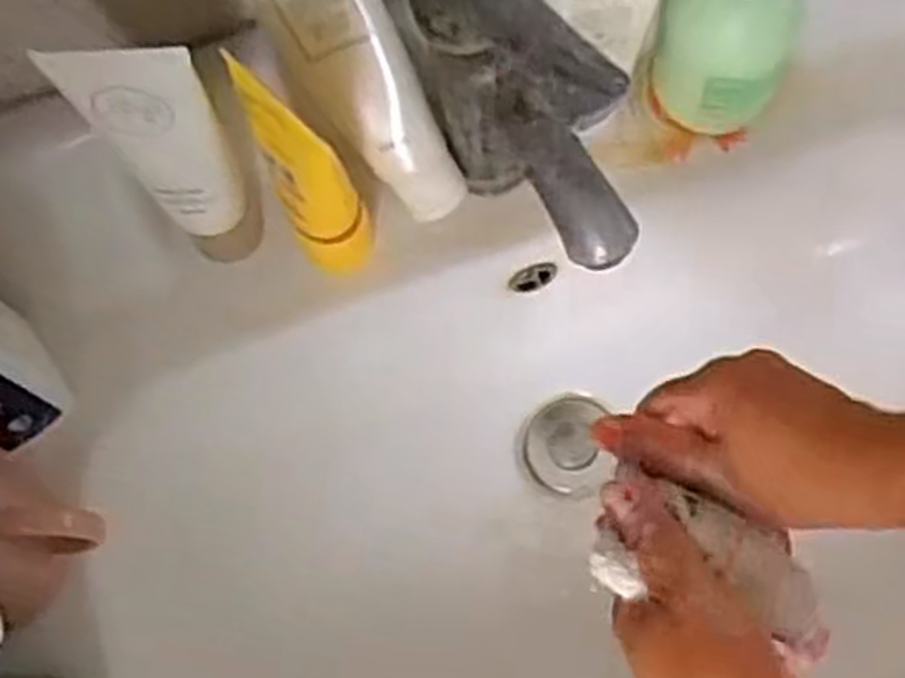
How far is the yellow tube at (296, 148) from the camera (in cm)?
49.3
